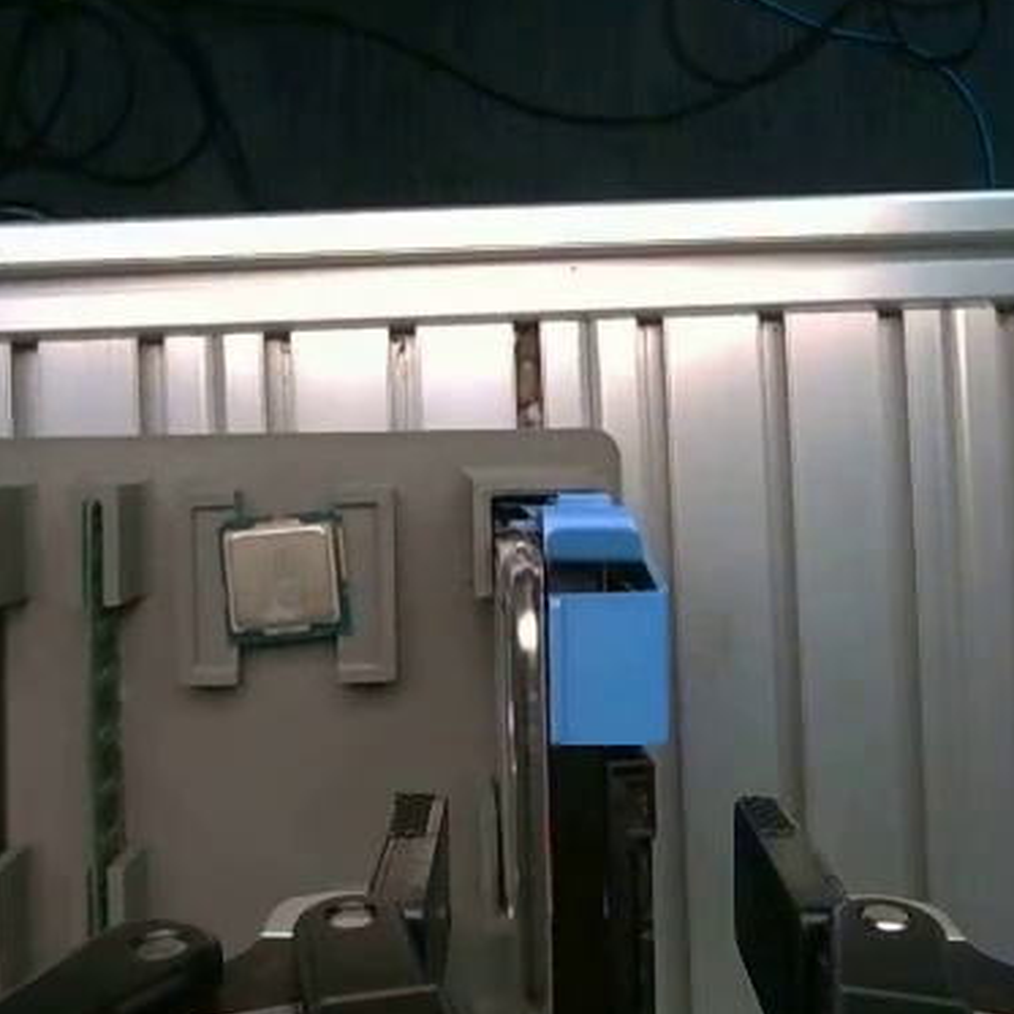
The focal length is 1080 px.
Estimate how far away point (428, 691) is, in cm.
33.1
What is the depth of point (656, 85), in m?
1.21
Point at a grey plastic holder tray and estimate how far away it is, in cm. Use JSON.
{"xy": [265, 751], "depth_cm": 32.9}
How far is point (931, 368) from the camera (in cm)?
35.2
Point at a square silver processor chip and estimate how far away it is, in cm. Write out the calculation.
Location: (284, 569)
Endpoints: (276, 520), (287, 633)
Apparent size = sqrt((287 - 276)^2 + (633 - 520)^2) = 114 px
Real size: about 3.4 cm
Depth = focal length * real size / apparent size = 1080 * 3.4 / 114 = 32.2 cm
